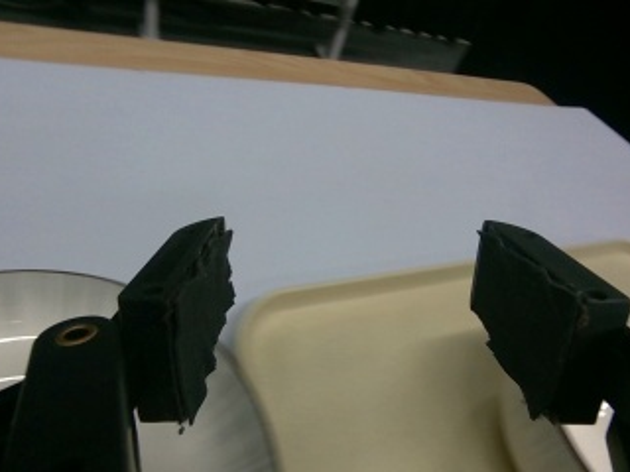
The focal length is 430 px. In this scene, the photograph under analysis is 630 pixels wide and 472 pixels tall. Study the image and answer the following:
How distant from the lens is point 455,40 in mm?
2551

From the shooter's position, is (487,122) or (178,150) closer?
(178,150)

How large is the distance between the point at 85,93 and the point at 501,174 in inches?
14.35

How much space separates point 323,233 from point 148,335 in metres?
0.220

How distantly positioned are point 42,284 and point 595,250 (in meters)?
0.390

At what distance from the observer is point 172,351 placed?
6.9cm

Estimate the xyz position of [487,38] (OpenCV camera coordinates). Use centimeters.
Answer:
(57.4, -66.0, 142.1)

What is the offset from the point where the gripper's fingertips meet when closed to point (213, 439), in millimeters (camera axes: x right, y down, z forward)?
(-50, 74, 56)

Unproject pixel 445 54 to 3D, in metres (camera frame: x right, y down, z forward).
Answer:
(0.774, -1.079, 2.525)

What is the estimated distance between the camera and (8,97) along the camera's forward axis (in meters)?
0.282

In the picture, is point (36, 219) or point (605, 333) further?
point (36, 219)

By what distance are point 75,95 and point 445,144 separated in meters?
0.322

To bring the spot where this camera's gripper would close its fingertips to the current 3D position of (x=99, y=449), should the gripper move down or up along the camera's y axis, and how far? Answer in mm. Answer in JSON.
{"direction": "down", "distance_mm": 17}

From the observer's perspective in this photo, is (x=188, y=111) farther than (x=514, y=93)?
No

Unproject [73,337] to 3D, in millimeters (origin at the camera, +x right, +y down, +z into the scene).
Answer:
(-39, 16, 68)

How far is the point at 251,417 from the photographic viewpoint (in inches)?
6.71

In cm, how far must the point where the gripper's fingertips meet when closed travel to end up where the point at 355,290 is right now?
13.8

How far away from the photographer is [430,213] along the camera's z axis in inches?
13.21

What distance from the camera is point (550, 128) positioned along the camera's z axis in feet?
1.738

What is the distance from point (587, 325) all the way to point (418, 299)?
0.201 meters

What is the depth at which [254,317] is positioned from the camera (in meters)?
0.216

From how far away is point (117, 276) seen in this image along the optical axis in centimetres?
21.9

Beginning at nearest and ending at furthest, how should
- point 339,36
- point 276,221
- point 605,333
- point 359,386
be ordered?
point 605,333, point 359,386, point 276,221, point 339,36

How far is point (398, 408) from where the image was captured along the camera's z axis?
21.4 centimetres

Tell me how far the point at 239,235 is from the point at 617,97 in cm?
111.8

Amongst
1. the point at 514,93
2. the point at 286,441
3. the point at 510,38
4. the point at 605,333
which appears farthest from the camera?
the point at 510,38

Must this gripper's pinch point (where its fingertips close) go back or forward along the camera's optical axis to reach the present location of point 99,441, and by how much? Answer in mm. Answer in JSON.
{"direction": "back", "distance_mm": 65}
